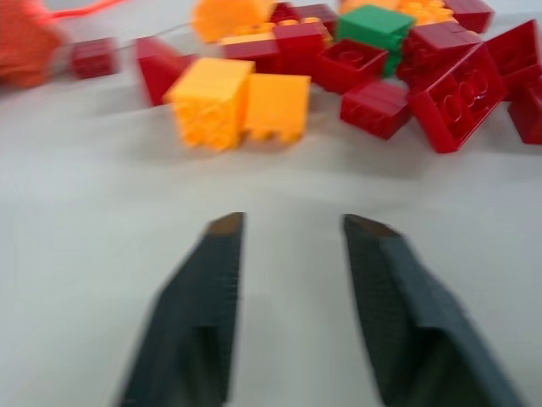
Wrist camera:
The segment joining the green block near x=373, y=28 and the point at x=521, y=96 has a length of 92 millimeters.
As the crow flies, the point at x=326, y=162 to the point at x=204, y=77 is 78 millimeters.
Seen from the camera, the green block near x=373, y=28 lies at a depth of 202 millimeters.
